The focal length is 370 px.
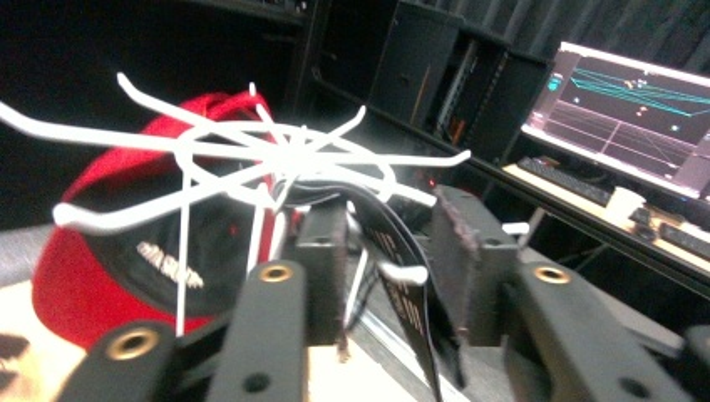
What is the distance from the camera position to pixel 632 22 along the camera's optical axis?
5.069ft

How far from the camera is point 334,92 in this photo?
4.536 ft

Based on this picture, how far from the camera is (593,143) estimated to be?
4.347 feet

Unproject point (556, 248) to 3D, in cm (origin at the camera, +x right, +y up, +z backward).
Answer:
(95.9, -22.8, -171.8)

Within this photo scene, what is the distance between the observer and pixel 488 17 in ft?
6.138

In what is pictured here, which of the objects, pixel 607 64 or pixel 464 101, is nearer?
pixel 607 64

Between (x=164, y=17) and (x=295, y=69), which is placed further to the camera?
(x=295, y=69)

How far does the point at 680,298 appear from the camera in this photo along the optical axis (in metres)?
1.478

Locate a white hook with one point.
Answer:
[402, 272]

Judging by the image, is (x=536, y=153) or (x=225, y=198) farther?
(x=536, y=153)

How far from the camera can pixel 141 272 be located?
13.46 inches

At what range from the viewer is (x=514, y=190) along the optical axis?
102.2cm

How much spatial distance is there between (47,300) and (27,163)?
2.728ft

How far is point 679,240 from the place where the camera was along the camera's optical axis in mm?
1070

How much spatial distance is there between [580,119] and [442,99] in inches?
30.75

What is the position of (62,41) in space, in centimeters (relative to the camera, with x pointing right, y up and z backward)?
(-70.6, 38.7, -87.5)

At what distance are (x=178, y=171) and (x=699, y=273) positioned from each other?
1.040 m

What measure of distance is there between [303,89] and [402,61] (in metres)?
0.426
